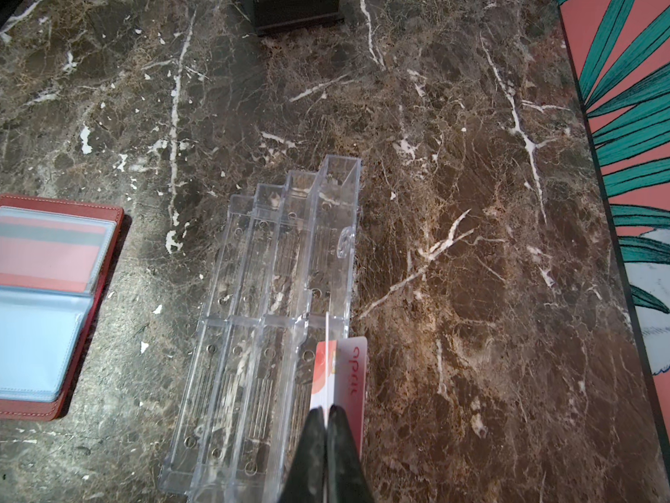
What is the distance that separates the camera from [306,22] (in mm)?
373

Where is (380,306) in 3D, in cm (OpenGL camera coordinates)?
(4.1, -4.7, -25.9)

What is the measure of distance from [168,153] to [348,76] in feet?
0.74

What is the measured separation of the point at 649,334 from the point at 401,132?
1.095 feet

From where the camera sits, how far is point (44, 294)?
0.21 meters

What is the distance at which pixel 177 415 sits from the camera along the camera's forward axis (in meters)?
0.20

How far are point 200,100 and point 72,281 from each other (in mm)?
209

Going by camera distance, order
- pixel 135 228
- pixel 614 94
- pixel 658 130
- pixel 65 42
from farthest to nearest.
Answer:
pixel 614 94, pixel 658 130, pixel 65 42, pixel 135 228

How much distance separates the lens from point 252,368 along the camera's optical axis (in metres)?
0.22

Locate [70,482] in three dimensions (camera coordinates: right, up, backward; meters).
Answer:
(-0.179, -0.146, -0.179)

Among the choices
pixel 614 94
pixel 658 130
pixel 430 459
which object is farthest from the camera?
pixel 614 94

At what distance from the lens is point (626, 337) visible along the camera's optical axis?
0.29m

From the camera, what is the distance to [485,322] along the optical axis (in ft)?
0.89

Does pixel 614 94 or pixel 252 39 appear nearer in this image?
pixel 252 39

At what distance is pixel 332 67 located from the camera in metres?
0.36

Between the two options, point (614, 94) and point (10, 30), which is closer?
point (10, 30)

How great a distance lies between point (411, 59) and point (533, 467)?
0.43 meters

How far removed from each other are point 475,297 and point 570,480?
0.496ft

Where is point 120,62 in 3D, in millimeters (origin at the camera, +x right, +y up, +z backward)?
(-238, 195, -309)

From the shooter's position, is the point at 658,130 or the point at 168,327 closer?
the point at 168,327

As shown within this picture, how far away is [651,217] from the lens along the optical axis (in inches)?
13.10

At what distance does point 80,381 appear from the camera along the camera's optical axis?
200 mm

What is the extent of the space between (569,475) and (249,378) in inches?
10.68
